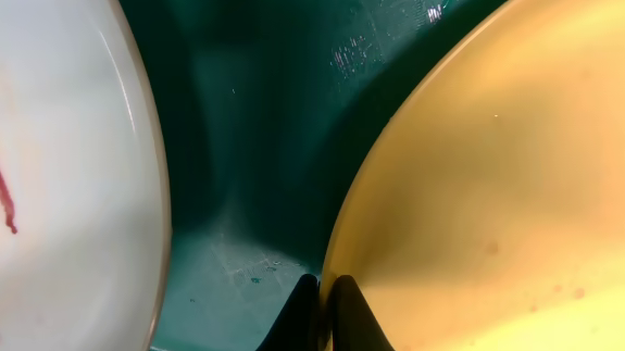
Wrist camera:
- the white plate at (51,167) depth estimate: 0.084 m
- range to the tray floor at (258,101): 0.086 m
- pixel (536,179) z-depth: 0.090 m
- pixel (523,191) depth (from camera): 0.091 m
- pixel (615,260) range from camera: 0.099 m
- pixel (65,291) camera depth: 0.092 m
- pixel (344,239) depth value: 0.095 m
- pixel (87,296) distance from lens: 0.093 m
